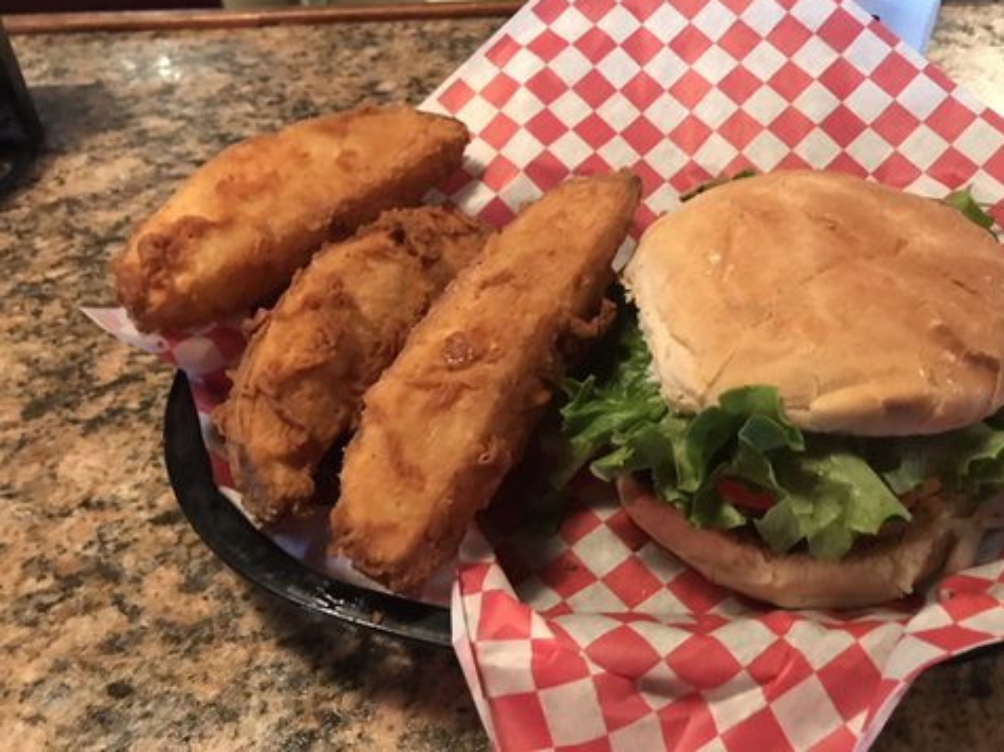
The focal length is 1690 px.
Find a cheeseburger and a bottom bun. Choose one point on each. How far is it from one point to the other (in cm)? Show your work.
Cheeseburger: at (816, 387), depth ~ 42.3 cm
Bottom bun: at (804, 571), depth ~ 42.4 cm
Difference across the image ~ 4.6 cm
Depth difference = 42.4 - 42.3 = 0.1 cm
Straight-line distance = sqrt(difference across the image**2 + depth difference**2) = sqrt(4.6**2 + 0.1**2) = 4.6 cm
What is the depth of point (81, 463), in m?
0.50
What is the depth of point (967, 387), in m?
0.43
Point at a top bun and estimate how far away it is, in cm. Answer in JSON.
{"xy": [835, 307], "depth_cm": 43.5}
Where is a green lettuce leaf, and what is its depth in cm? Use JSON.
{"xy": [783, 453], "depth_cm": 42.5}
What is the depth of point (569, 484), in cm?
47.9
